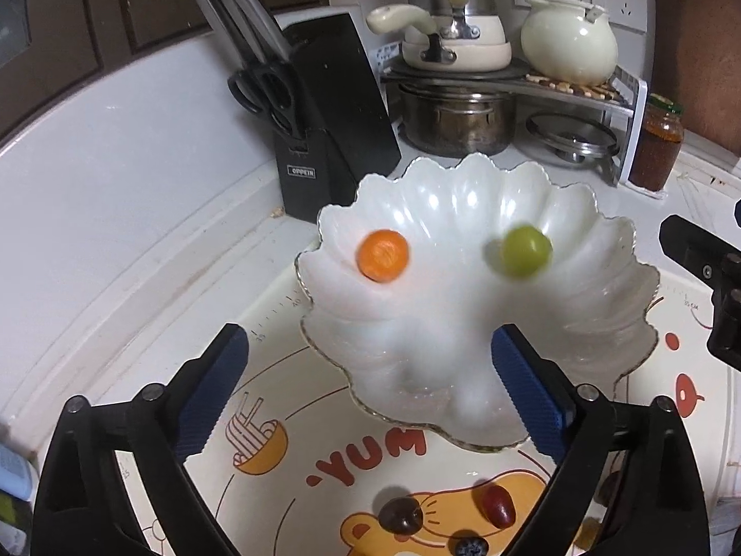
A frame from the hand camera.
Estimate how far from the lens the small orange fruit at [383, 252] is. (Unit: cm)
27.6 cm.
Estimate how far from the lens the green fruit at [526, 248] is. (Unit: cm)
25.4 cm.
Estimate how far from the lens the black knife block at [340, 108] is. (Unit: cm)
31.1 cm.
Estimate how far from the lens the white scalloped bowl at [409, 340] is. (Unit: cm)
23.9 cm.
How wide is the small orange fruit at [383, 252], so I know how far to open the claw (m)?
0.045 m.
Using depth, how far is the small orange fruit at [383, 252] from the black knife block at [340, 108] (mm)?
158 mm.
